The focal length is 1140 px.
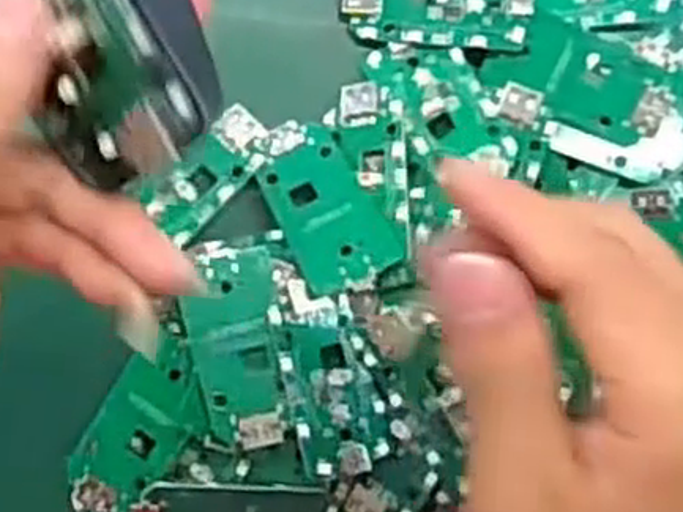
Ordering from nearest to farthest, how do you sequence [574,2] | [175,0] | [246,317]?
[175,0]
[246,317]
[574,2]

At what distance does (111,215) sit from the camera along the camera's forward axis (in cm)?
25.3

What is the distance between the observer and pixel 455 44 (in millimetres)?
394

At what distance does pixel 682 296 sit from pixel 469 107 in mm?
152

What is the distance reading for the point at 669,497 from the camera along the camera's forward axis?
0.249 metres

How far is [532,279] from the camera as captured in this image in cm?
25.9

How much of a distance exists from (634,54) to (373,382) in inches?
5.81

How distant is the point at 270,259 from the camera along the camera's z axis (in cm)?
37.2

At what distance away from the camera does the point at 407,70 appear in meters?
0.395

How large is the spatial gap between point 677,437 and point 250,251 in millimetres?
166

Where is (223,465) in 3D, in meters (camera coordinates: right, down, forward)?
(-0.039, 0.069, 0.374)

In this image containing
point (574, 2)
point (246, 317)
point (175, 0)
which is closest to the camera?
point (175, 0)

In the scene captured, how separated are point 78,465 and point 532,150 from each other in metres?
0.186

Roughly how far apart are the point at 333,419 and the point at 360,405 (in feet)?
0.034

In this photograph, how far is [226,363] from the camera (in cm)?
36.4

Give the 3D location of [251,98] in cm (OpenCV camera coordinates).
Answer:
(-3.1, -5.4, 39.1)

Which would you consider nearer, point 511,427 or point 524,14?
point 511,427

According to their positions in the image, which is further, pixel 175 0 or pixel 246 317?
pixel 246 317

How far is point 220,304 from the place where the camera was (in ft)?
1.202

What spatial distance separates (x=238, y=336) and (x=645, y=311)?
15.3cm

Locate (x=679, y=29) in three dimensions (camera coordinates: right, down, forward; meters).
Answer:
(0.121, -0.082, 0.416)

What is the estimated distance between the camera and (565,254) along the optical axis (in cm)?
25.6

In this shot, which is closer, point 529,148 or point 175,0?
point 175,0
